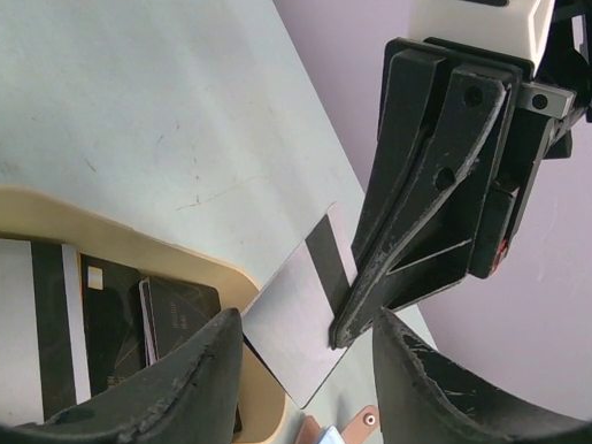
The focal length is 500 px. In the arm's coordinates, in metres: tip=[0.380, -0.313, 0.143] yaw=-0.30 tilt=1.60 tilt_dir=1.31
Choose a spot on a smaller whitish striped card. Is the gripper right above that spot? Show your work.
Smaller whitish striped card: at (286, 320)
Spot straight below the gripper: (47, 426)
Error right in the picture ≈ 0.016 m
Error up in the picture ≈ 0.016 m
Picture right, in the arm's axes = (cos(yaw), sin(yaw)) = (cos(-0.30), sin(-0.30)) = (0.955, -0.296)
Picture up, in the arm's axes = (-sin(yaw), cos(yaw)) = (0.296, 0.955)
Move = error right × picture right + error up × picture up = 0.016 × (0.955, -0.296) + 0.016 × (0.296, 0.955) = (0.020, 0.011) m
Target = tip + move = (0.380, -0.313) + (0.020, 0.011) = (0.400, -0.302) m
Length of the move = √(0.020² + 0.011²) = 0.023 m
Lined up (within 0.02 m)? 0.023 ≥ 0.02, so no
